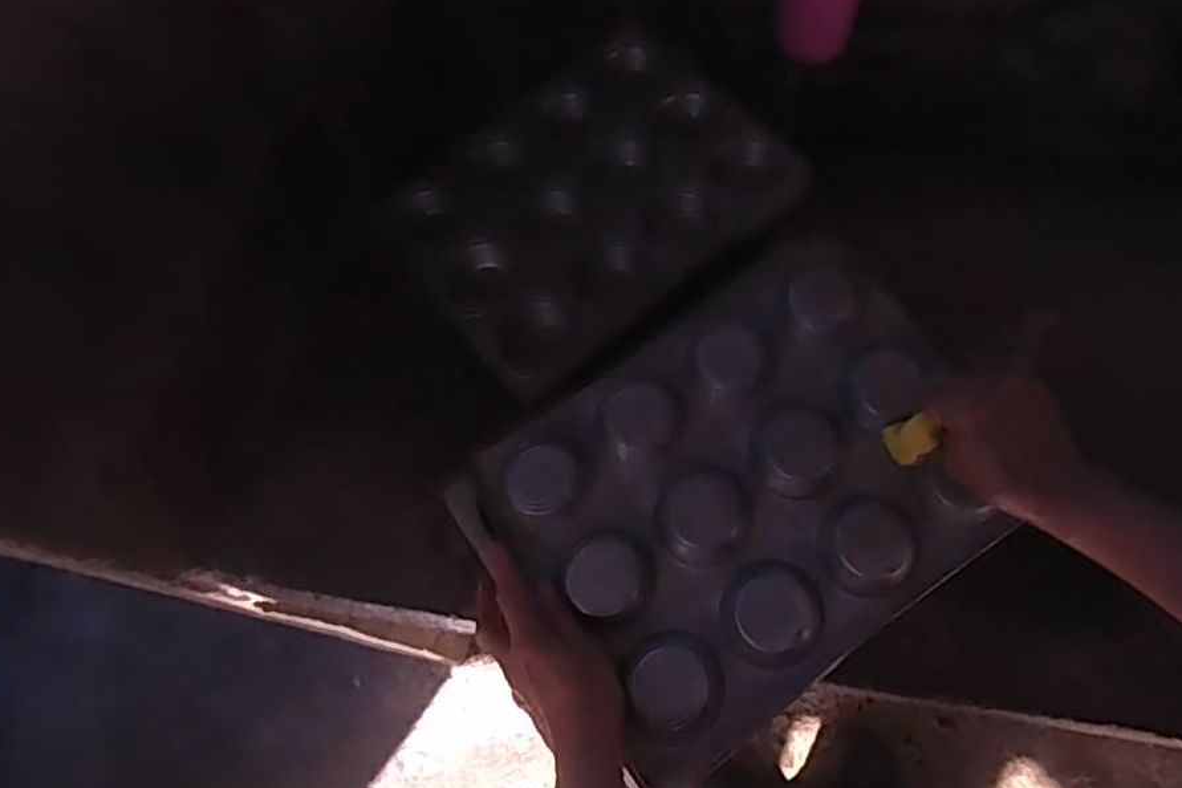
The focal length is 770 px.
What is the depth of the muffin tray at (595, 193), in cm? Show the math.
Endpoints: (447, 317), (733, 100)
Actual size ≈ 31.4 cm
Size in the image = sqrt((733 - 447)^2 + (317 - 100)^2) = 359 px
Depth = focal length * actual size / size in the image = 770 * 31.4 / 359 = 67.3 cm
